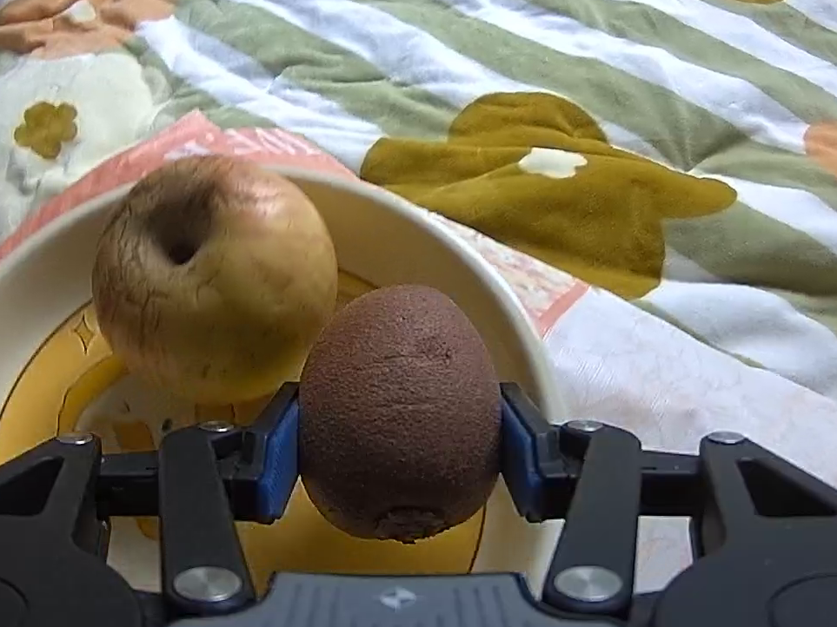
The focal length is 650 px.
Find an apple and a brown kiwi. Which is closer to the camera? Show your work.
Apple: pixel (215, 271), depth ≈ 15.8 cm
Brown kiwi: pixel (398, 381), depth ≈ 11.9 cm
Compare the depths: 11.9 < 15.8
Answer: brown kiwi
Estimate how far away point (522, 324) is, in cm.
18.0
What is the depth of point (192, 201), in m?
0.169
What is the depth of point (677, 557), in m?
0.155
